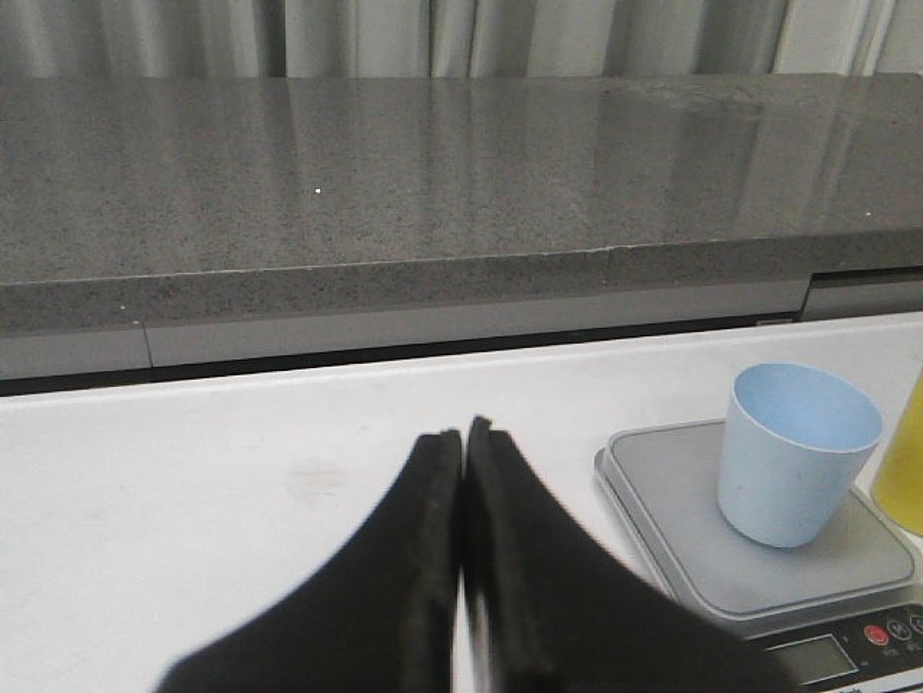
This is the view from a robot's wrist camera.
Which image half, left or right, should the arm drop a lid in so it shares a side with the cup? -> right
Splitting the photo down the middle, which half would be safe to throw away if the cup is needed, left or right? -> left
